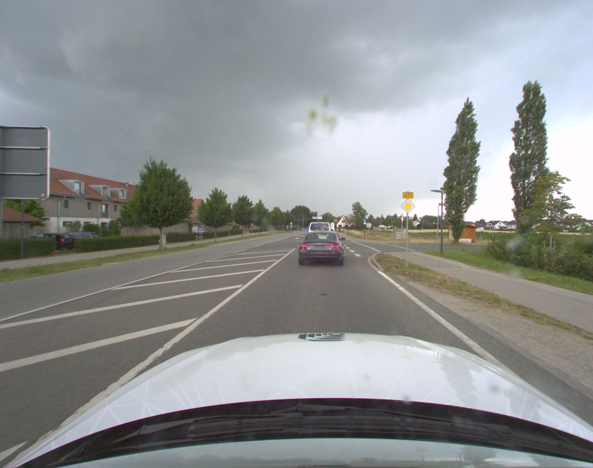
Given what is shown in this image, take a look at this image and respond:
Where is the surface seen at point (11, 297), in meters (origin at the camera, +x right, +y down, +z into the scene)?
(-6.44, 1.42, 7.06)

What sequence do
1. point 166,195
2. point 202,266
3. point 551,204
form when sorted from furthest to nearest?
point 166,195
point 551,204
point 202,266

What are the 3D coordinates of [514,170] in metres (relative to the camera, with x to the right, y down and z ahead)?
(24.31, -6.95, 29.75)

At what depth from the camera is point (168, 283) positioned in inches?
332

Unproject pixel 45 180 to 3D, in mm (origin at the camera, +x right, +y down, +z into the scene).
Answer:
(-9843, -2117, 12010)

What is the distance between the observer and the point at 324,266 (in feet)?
36.3

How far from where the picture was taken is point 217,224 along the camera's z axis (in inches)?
1433

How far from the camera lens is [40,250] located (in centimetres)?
2116

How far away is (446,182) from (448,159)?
96.5 inches

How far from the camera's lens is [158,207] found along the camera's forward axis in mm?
23051

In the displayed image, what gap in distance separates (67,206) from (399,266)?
155 ft

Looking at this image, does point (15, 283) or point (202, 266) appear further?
point (202, 266)

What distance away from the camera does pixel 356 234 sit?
51.8m

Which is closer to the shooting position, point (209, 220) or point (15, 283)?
point (15, 283)

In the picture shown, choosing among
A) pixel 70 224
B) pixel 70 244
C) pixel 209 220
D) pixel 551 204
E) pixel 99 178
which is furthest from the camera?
pixel 99 178

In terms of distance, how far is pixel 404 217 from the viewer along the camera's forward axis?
31791 mm

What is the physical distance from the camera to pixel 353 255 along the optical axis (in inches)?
603

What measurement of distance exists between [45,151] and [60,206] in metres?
35.5

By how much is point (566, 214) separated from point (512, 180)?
17780 millimetres

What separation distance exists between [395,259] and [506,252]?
6.61 meters

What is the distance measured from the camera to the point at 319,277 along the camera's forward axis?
28.6ft

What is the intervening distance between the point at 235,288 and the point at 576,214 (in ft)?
57.2

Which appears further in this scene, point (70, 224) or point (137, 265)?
point (70, 224)
